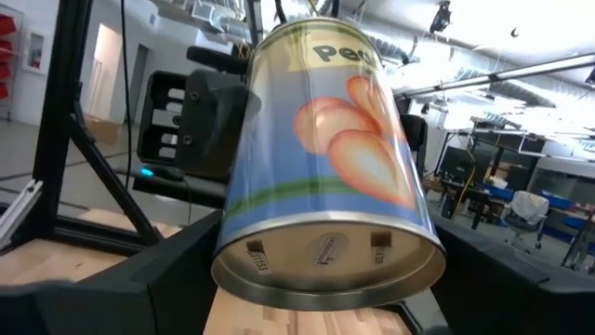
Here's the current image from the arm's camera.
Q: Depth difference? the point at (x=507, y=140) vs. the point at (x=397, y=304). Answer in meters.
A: 4.21 m
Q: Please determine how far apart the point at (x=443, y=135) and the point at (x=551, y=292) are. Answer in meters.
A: 5.55 m
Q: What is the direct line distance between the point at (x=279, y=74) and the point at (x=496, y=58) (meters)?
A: 5.36 m
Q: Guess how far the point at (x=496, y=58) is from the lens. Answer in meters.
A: 4.30 m
